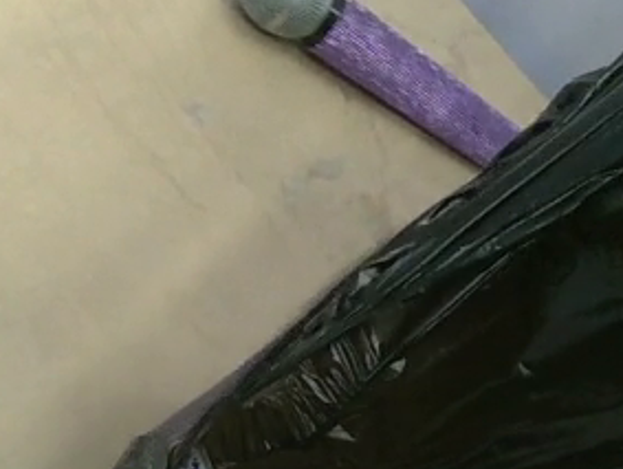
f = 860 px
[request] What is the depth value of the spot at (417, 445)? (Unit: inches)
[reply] About 5.5 in
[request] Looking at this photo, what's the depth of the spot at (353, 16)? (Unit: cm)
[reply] About 55.6 cm
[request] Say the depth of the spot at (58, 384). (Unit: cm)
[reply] About 35.6 cm
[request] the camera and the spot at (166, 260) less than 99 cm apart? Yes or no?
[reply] Yes
